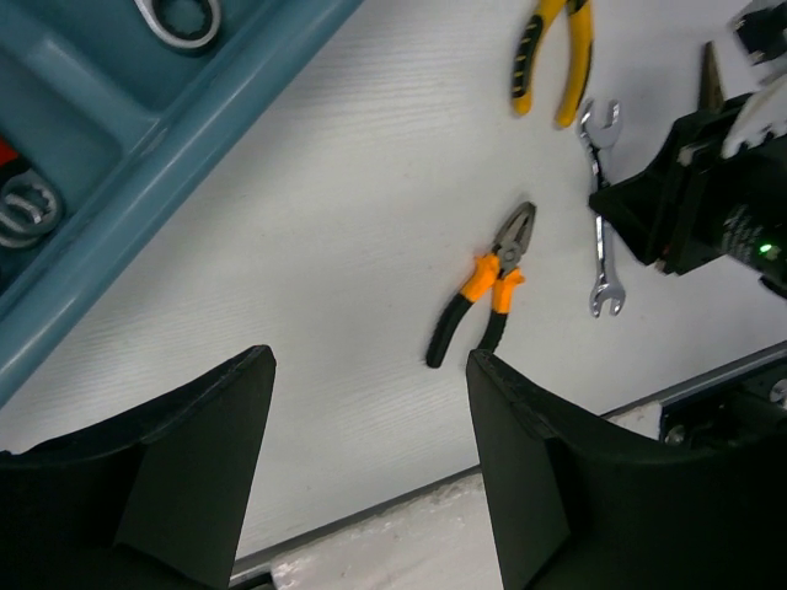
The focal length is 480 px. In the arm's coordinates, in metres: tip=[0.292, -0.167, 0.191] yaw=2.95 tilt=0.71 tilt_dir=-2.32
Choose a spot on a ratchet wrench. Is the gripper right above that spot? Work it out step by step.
Ratchet wrench: pixel (189, 39)
Where the gripper would land: (268, 256)
Offset right in the image ≈ -0.034 m
Offset up in the image ≈ 0.116 m
Image right, in the arm's axes = (cos(yaw), sin(yaw)) = (cos(2.95), sin(2.95)) = (-0.982, 0.190)
Image up, in the arm's axes = (-sin(yaw), cos(yaw)) = (-0.190, -0.982)
Move = offset right * image right + offset up * image up = -0.034 * (-0.982, 0.190) + 0.116 * (-0.190, -0.982) = (0.011, -0.120) m
Goal = tip + move = (0.292, -0.167) + (0.011, -0.120) = (0.303, -0.287) m
Distance to move = sqrt(0.011^2 + (-0.120)^2) = 0.121 m
Lined up (within 0.02 m)? 0.121 >= 0.02, so no
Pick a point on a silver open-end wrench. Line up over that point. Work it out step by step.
Silver open-end wrench: pixel (597, 138)
Where the gripper would land: (268, 256)
Offset right in the image ≈ 0.248 m
Offset up in the image ≈ 0.073 m
Image right, in the arm's axes = (cos(yaw), sin(yaw)) = (cos(2.95), sin(2.95)) = (-0.982, 0.190)
Image up, in the arm's axes = (-sin(yaw), cos(yaw)) = (-0.190, -0.982)
Move = offset right * image right + offset up * image up = 0.248 * (-0.982, 0.190) + 0.073 * (-0.190, -0.982) = (-0.257, -0.025) m
Goal = tip + move = (0.292, -0.167) + (-0.257, -0.025) = (0.035, -0.192) m
Distance to move = sqrt((-0.257)^2 + (-0.025)^2) = 0.258 m
Lined up before moving (within 0.02 m)? 0.258 >= 0.02, so no
